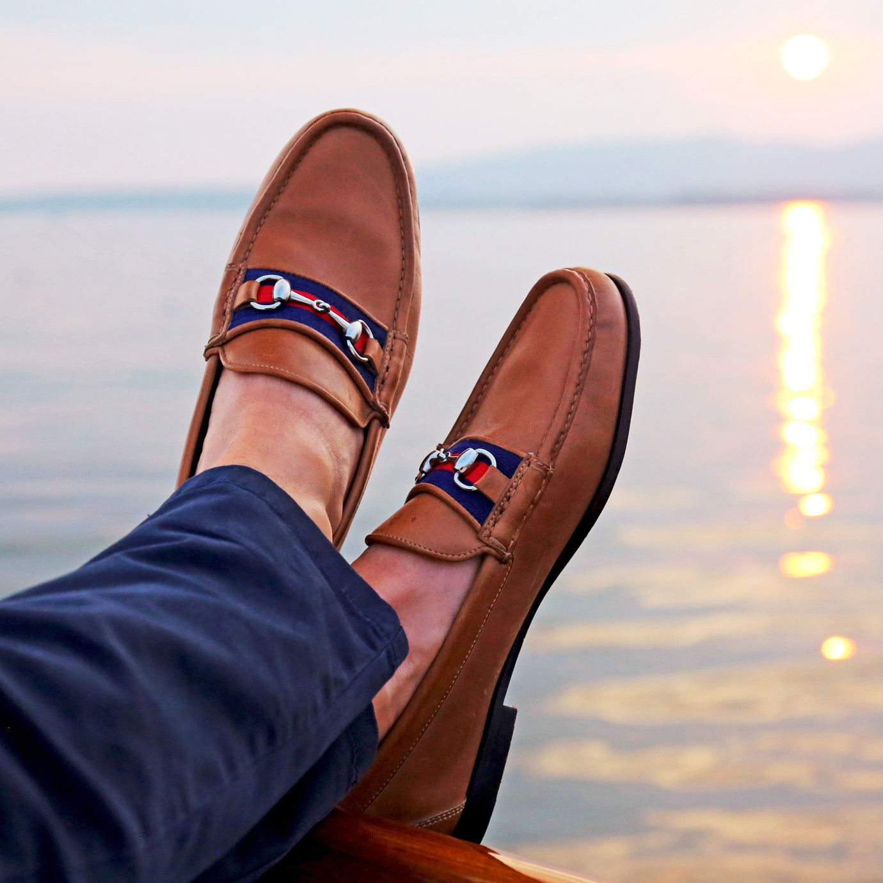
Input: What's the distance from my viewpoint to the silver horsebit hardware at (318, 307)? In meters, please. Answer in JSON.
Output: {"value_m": 0.694}
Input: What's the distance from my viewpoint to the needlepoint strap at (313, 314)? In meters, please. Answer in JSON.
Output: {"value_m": 0.692}
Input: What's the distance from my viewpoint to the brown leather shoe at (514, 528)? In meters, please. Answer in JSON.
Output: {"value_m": 0.628}
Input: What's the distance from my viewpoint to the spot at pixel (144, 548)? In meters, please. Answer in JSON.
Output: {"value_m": 0.450}
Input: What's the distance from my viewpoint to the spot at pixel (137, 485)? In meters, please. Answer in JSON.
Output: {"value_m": 0.959}
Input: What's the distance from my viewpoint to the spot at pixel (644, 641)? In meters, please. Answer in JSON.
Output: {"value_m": 0.756}
